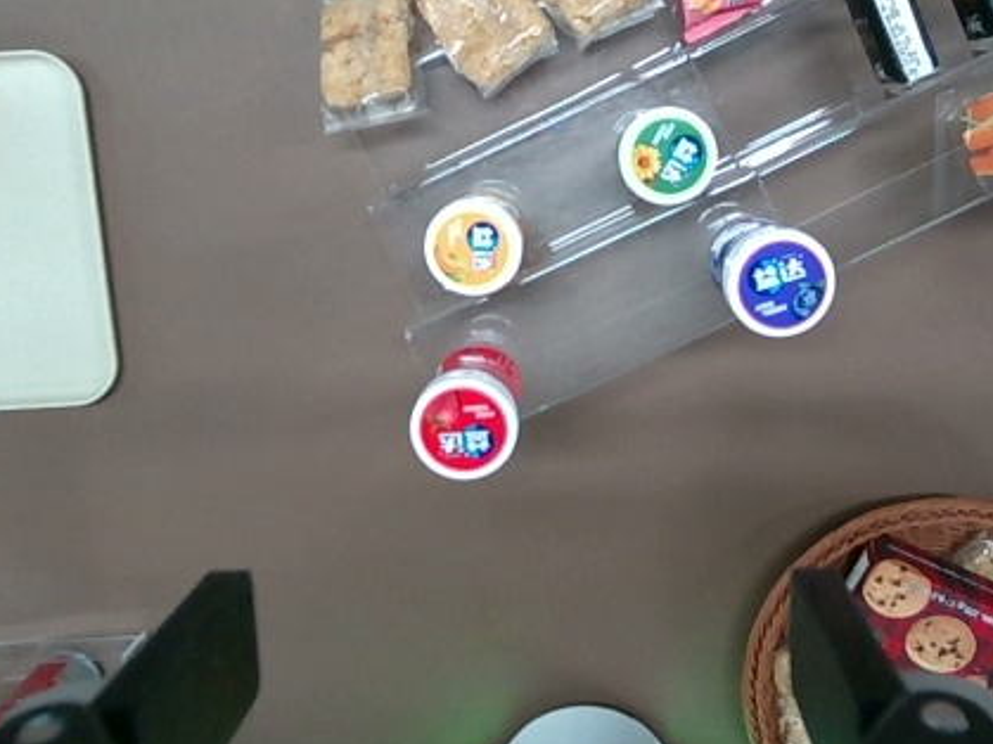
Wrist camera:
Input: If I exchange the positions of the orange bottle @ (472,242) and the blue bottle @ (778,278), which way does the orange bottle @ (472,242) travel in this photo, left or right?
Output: right
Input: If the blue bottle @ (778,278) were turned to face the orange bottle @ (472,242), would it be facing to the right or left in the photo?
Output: left
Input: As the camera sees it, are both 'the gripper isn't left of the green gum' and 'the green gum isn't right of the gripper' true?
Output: no
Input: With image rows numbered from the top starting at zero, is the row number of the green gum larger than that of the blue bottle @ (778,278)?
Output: no
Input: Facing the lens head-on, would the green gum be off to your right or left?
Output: left
